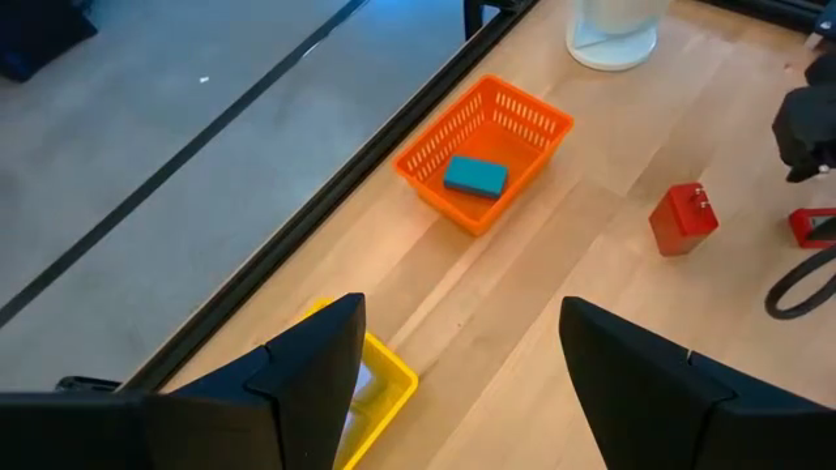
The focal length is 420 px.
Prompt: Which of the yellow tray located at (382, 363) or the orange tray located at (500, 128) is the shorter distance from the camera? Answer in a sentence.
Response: Of the yellow tray located at (382, 363) and the orange tray located at (500, 128), nearest the camera position is the yellow tray.

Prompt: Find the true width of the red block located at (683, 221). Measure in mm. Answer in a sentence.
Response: A gripper closing on the red block located at (683, 221) needs an opening of about 56 mm.

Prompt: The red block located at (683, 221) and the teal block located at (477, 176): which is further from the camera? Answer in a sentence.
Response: Between the red block located at (683, 221) and the teal block located at (477, 176), the greater distance from the camera belongs to the teal block.

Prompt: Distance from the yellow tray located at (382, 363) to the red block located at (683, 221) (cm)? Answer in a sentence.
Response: The red block located at (683, 221) and the yellow tray located at (382, 363) are 28 cm apart.

